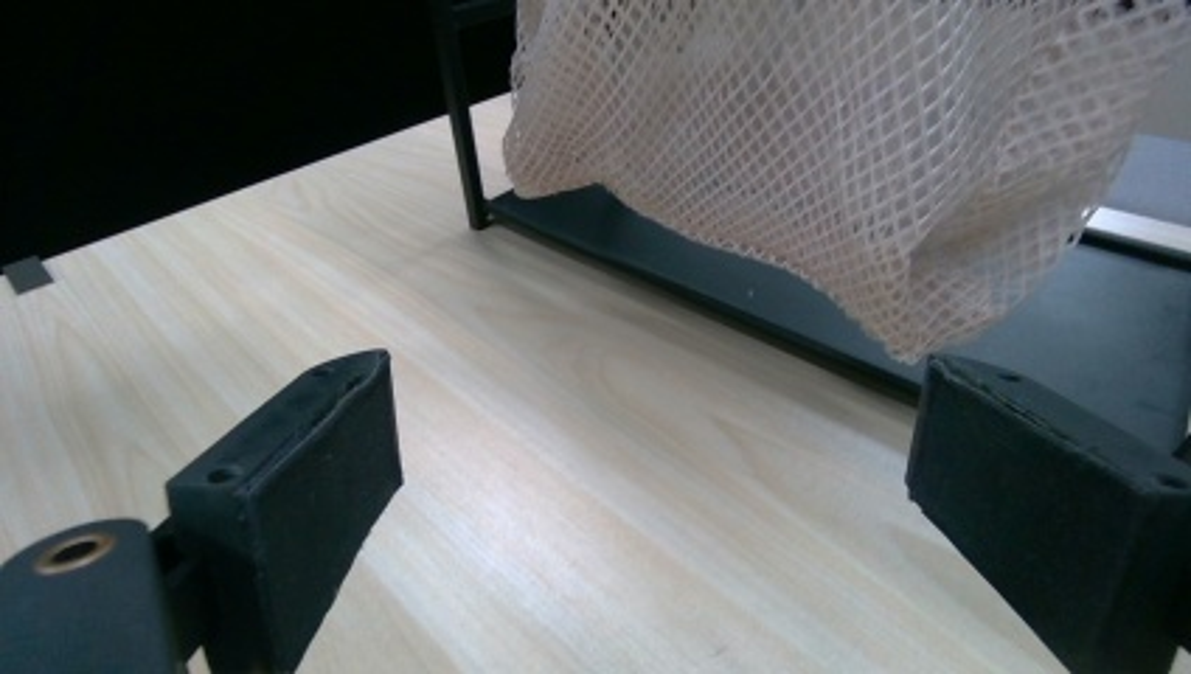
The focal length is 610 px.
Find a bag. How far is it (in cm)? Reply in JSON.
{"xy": [841, 141], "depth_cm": 20.8}
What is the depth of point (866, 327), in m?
0.230
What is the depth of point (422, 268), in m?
0.395
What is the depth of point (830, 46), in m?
0.198
